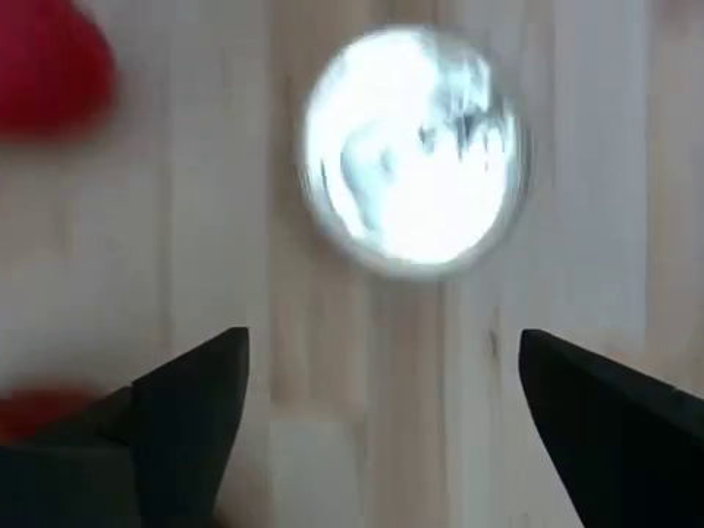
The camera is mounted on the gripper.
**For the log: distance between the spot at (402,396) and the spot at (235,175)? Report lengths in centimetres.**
Close to 12.6 centimetres.

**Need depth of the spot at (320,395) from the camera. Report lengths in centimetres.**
I'd estimate 21.7 centimetres.

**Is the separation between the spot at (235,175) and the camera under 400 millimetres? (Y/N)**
Y.

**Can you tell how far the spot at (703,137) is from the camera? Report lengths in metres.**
Maybe 0.231 metres.

